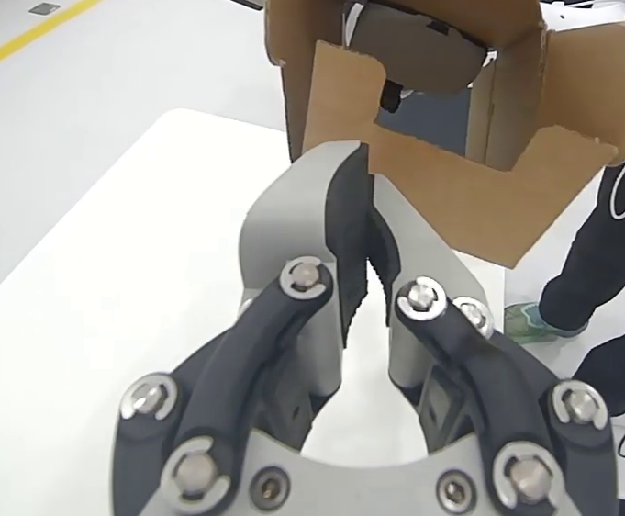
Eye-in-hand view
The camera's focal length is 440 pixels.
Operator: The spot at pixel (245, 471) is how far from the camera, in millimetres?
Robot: Close to 71 mm.
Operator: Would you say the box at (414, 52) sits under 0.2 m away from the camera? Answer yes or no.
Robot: Yes.
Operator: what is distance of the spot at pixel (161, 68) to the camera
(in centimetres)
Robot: Estimated at 198.6 cm.
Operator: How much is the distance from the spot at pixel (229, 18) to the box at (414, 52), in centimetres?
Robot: Looks like 252.5 cm.
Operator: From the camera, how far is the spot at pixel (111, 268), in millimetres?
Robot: 583 mm, roughly.
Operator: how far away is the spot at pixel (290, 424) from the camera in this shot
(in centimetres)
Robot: Approximately 9.4 cm.
